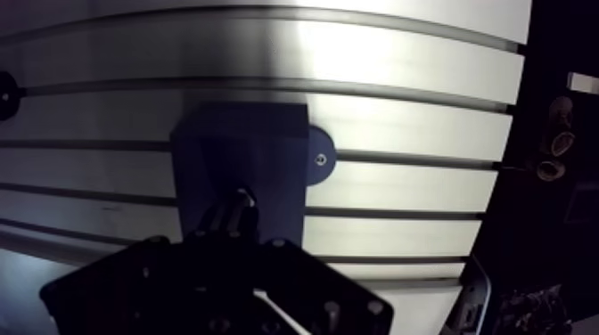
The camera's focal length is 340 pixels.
> Depth of the surface at [27, 39] from the viewer in mm? Number only.
209
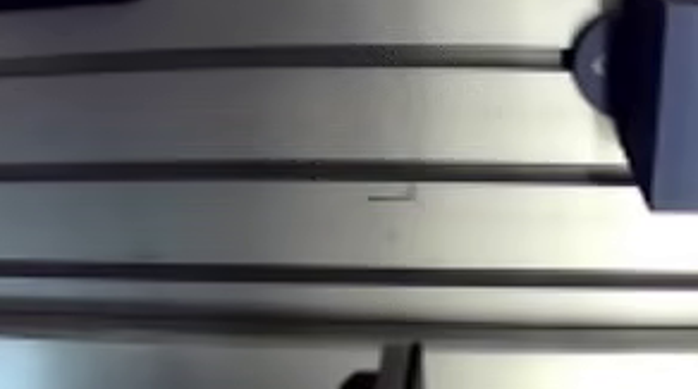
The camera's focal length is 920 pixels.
> Depth of the surface at [8, 46] from the viewer in mm? Number only.
388
